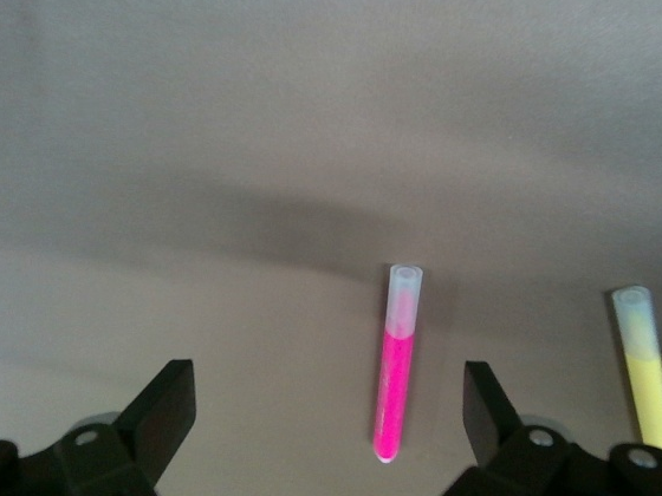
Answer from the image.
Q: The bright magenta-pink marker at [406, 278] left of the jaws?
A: no
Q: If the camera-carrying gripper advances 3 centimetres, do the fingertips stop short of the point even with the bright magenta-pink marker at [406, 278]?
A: yes
